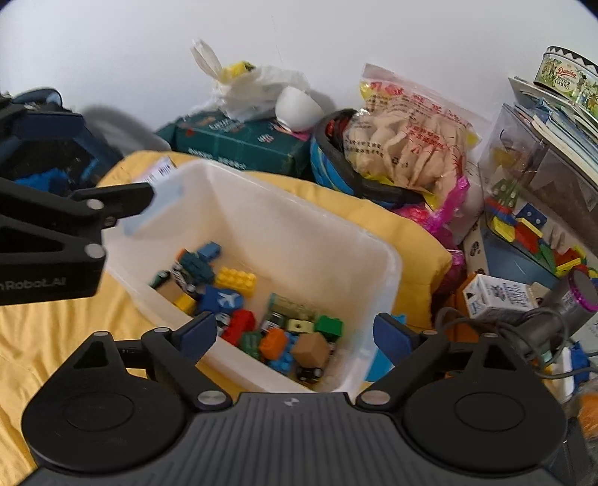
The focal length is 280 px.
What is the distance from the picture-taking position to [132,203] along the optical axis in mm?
116

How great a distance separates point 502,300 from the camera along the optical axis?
0.888 feet

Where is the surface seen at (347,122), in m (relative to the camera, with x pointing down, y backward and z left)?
(-0.253, -0.486, -0.092)

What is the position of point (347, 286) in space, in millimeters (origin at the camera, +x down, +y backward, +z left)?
(37, -314, -56)

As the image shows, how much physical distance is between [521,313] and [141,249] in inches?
18.45

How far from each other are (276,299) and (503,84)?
60.9cm

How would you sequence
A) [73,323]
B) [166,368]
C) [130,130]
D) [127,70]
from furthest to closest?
[130,130], [127,70], [73,323], [166,368]

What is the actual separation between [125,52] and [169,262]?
822mm

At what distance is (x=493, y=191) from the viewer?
0.38 m

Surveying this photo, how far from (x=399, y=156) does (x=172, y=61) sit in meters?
0.69

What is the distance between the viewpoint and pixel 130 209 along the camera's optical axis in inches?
4.57

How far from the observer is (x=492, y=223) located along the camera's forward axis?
345mm

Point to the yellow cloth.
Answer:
(56, 337)

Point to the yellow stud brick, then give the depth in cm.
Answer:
[237,279], 35.4 cm

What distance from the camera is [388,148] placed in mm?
401

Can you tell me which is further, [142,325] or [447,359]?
[142,325]

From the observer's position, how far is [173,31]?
0.53 metres

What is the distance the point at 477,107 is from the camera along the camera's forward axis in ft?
1.45

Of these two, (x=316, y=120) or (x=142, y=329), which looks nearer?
(x=142, y=329)
